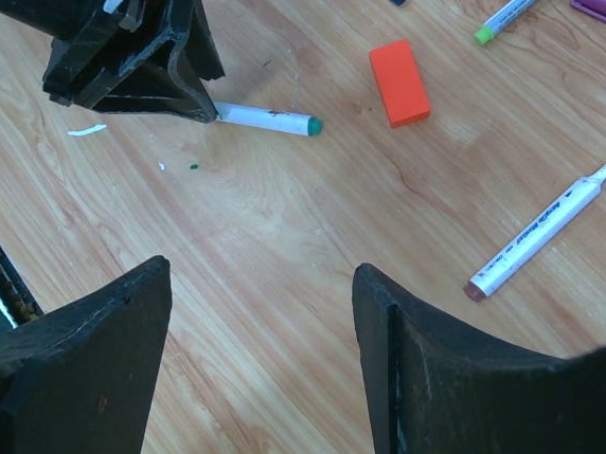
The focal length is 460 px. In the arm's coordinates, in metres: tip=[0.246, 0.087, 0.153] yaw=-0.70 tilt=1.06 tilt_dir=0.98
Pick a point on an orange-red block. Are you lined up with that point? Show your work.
Orange-red block: pixel (393, 64)
Spot straight below the gripper: (315, 281)
Error right in the image ~ 0.054 m
Error up in the image ~ 0.132 m
Image right, in the arm's axes = (cos(yaw), sin(yaw)) = (cos(-0.70), sin(-0.70)) = (0.765, -0.644)
Image up, in the arm's axes = (-sin(yaw), cos(yaw)) = (0.644, 0.765)
Move = error right * image right + error up * image up = 0.054 * (0.765, -0.644) + 0.132 * (0.644, 0.765) = (0.126, 0.066) m
New position = tip + move = (0.246, 0.087) + (0.126, 0.066) = (0.372, 0.153) m
Distance to move = sqrt(0.126**2 + 0.066**2) = 0.142 m
Lined up (within 0.02 m)? 0.142 >= 0.02, so no
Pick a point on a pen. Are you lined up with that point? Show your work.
Pen: pixel (581, 194)
Spot straight below the gripper: (315, 281)
Error right in the image ~ 0.151 m
Error up in the image ~ 0.045 m
Image right, in the arm's axes = (cos(yaw), sin(yaw)) = (cos(-0.70), sin(-0.70)) = (0.765, -0.644)
Image up, in the arm's axes = (-sin(yaw), cos(yaw)) = (0.644, 0.765)
Move = error right * image right + error up * image up = 0.151 * (0.765, -0.644) + 0.045 * (0.644, 0.765) = (0.144, -0.063) m
New position = tip + move = (0.246, 0.087) + (0.144, -0.063) = (0.390, 0.024) m
Distance to move = sqrt(0.144**2 + (-0.063)**2) = 0.157 m
Lined up (within 0.02 m)? 0.157 >= 0.02, so no
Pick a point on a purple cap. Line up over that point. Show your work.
Purple cap: pixel (605, 5)
Spot straight below the gripper: (315, 281)
Error right in the image ~ 0.175 m
Error up in the image ~ 0.155 m
Image right, in the arm's axes = (cos(yaw), sin(yaw)) = (cos(-0.70), sin(-0.70)) = (0.765, -0.644)
Image up, in the arm's axes = (-sin(yaw), cos(yaw)) = (0.644, 0.765)
Move = error right * image right + error up * image up = 0.175 * (0.765, -0.644) + 0.155 * (0.644, 0.765) = (0.234, 0.006) m
New position = tip + move = (0.246, 0.087) + (0.234, 0.006) = (0.480, 0.093) m
Distance to move = sqrt(0.234**2 + 0.006**2) = 0.234 m
Lined up already (within 0.02 m)? 0.234 >= 0.02, so no
